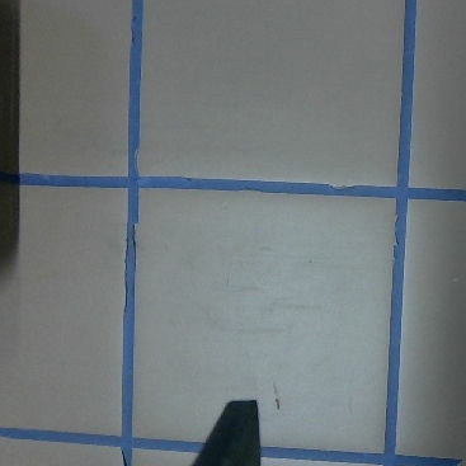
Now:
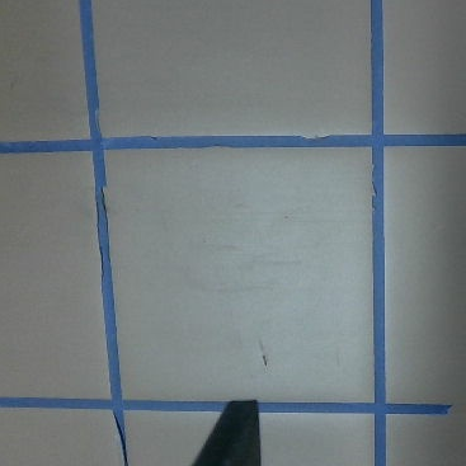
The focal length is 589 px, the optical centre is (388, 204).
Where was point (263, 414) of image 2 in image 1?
[272, 459]
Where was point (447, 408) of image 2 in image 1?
[457, 463]
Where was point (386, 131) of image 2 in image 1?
[411, 184]
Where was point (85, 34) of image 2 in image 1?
[133, 79]
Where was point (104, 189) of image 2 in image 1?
[136, 226]
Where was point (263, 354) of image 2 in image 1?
[276, 398]
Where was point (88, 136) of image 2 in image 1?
[125, 174]
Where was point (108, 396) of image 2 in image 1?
[118, 433]
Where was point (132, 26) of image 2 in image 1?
[178, 74]
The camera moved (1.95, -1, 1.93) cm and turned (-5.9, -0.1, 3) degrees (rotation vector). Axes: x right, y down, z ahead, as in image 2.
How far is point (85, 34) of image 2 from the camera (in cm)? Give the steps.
Match in image 1: (133, 79)
Lens distortion: small
Without the rotation = (133, 79) rotated by (5.9, 0.1, -3) degrees = (119, 28)
Disparity in x = 119 - 85 = 34 px
Pixels from centre = 119 - 388 = -269 px
Depth = (focal length * move right - pixels from centre * move ahead) / disparity = (589 * 1.95 - (-269) * 1.93) / 34 = (1148.55 - (-519.17)) / 34 = 1667.72 / 34 = 49.1 cm
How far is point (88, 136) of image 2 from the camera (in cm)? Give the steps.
Match in image 1: (125, 174)
Lens distortion: small
Without the rotation = (125, 174) rotated by (5.9, 0.1, -3) degrees = (121, 127)
Disparity in x = 121 - 88 = 33 px
Pixels from centre = 121 - 388 = -267 px
Depth = (focal length * move right - pixels from centre * move ahead) / disparity = (589 * 1.95 - (-267) * 1.93) / 33 = (1148.55 - (-515.31)) / 33 = 1663.86 / 33 = 50.4 cm
